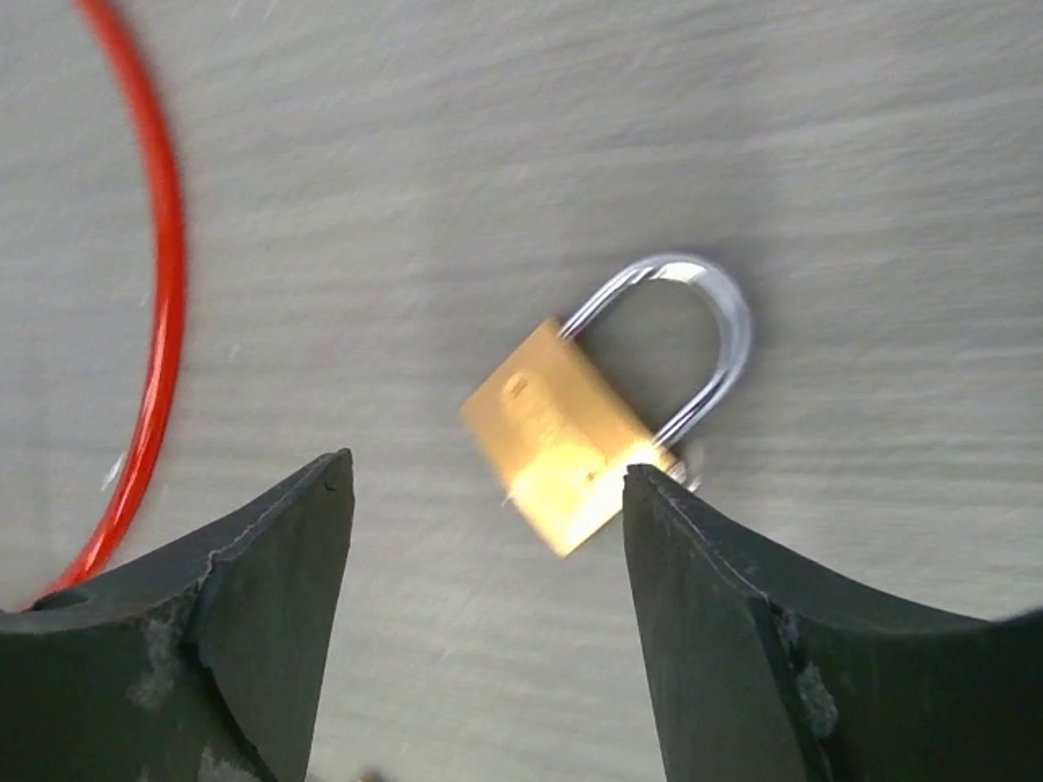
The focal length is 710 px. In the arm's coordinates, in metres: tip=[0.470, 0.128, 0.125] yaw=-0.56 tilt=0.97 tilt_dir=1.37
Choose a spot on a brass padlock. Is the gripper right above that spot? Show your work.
Brass padlock: at (559, 432)
Where the gripper would land: (631, 442)
Gap right in the picture ~ -0.020 m
Gap up in the picture ~ 0.004 m
Picture right, in the arm's axes = (cos(yaw), sin(yaw)) = (cos(-0.56), sin(-0.56)) = (0.847, -0.531)
Picture up, in the arm's axes = (-sin(yaw), cos(yaw)) = (0.531, 0.847)
Move = gap right * picture right + gap up * picture up = -0.020 * (0.847, -0.531) + 0.004 * (0.531, 0.847) = (-0.015, 0.014) m
Goal = tip + move = (0.470, 0.128) + (-0.015, 0.014) = (0.455, 0.142) m
Distance to move = sqrt((-0.015)**2 + 0.014**2) = 0.021 m
Lined up (within 0.02 m)? 0.021 >= 0.02, so no
